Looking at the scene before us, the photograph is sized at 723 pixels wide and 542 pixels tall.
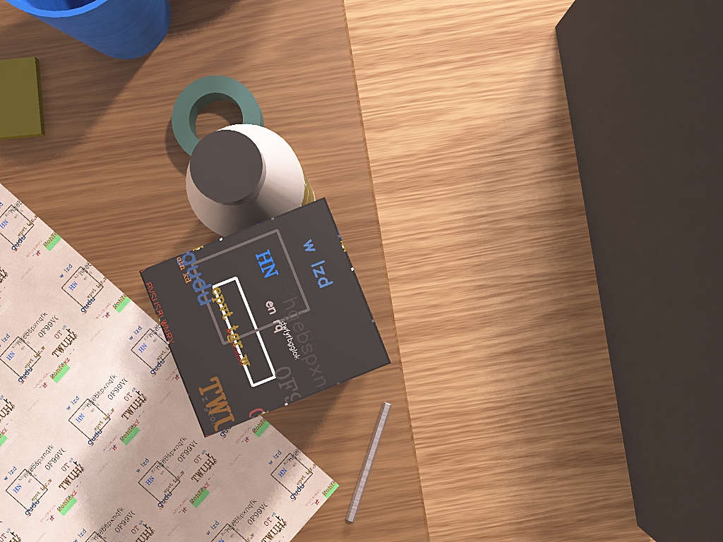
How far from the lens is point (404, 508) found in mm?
497

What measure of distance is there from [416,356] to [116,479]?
0.822 metres

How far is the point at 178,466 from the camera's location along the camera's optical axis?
0.498 meters

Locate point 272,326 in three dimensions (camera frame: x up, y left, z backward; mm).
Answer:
(-21, 33, -303)

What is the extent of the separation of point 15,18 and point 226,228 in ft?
0.788

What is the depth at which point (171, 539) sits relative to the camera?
0.497m

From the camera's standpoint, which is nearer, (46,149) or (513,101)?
(46,149)

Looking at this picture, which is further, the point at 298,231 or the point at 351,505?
the point at 351,505

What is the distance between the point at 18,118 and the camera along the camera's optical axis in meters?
0.496

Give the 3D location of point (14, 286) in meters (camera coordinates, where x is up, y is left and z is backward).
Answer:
(-0.010, 0.213, -0.500)

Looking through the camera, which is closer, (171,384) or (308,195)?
(308,195)

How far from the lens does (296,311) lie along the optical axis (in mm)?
303

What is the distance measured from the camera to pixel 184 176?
0.502 meters

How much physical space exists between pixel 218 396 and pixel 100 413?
226mm

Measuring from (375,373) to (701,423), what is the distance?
0.612m

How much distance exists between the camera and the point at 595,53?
1122 millimetres

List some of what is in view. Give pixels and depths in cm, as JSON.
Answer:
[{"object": "box", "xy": [265, 317], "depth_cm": 30.3}, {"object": "bottle", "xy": [244, 178], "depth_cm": 33.4}]

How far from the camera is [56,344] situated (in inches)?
19.65
